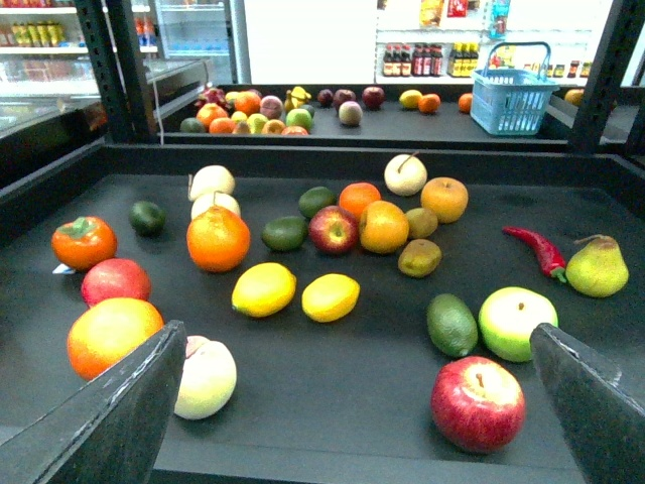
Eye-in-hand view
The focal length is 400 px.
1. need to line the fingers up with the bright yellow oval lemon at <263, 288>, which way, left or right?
I'm going with left.
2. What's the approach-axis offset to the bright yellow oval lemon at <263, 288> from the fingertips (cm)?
35.7 centimetres along the approach axis.
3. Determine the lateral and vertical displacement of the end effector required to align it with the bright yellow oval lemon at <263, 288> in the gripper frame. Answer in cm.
It's 8.8 centimetres to the left and 24.5 centimetres down.
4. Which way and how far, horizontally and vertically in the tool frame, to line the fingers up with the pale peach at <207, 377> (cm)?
The alignment correction needed for the pale peach at <207, 377> in the tool frame is 12.1 centimetres to the left and 23.6 centimetres down.
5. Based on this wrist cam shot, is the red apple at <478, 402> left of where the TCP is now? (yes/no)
no
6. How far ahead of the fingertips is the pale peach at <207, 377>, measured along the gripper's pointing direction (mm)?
197 millimetres.
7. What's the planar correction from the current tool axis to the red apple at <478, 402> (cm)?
Aligning the claw with the red apple at <478, 402> in the tool frame takes 12.8 centimetres to the right and 22.3 centimetres down.
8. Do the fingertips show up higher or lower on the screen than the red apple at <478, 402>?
In the camera image, the fingertips appear higher than the red apple at <478, 402>.
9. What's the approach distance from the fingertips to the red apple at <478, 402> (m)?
Approximately 0.159 metres.
